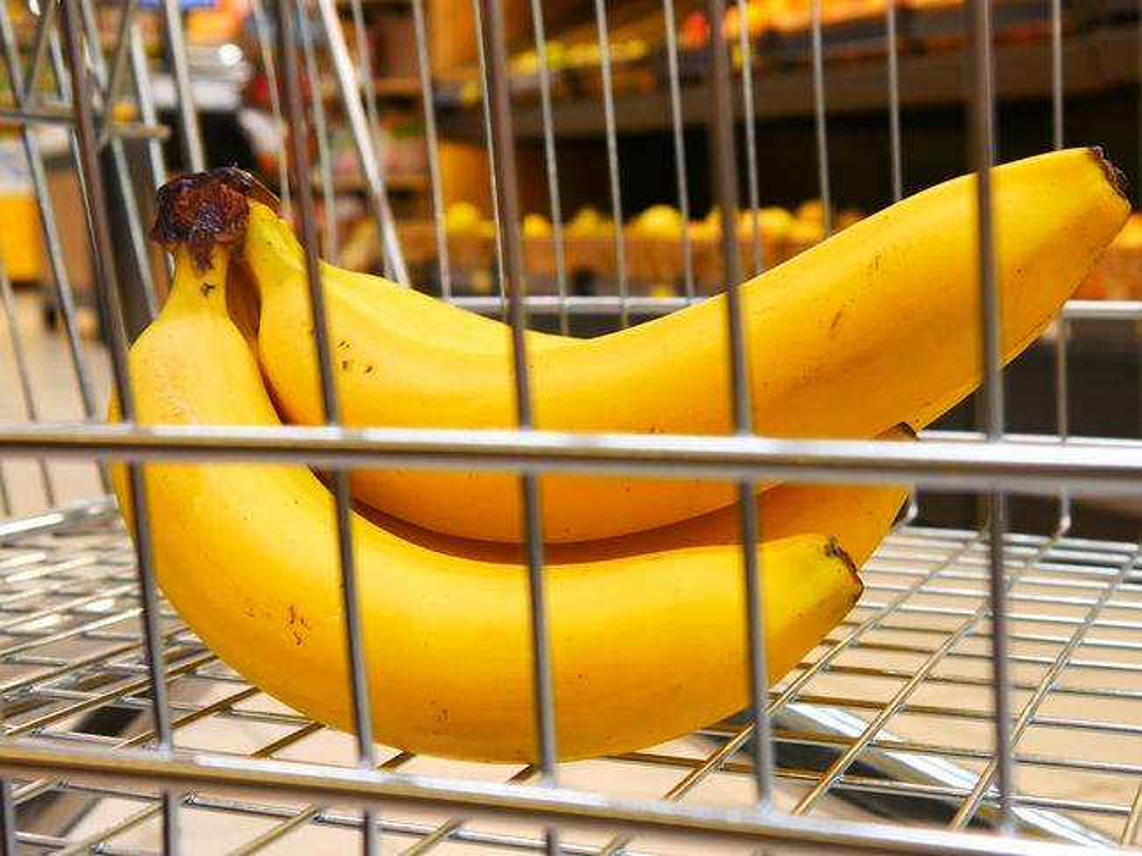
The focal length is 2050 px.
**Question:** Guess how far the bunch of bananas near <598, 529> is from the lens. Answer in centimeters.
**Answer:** 45.1 centimeters.

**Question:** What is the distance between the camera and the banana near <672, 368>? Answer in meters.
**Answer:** 0.434 meters.

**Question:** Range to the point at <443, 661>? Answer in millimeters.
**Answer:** 422 millimeters.

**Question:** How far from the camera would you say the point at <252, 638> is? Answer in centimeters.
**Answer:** 43.7 centimeters.

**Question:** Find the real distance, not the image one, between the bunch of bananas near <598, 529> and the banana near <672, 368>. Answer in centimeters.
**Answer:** 4.2 centimeters.

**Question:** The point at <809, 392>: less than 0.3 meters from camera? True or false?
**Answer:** False.

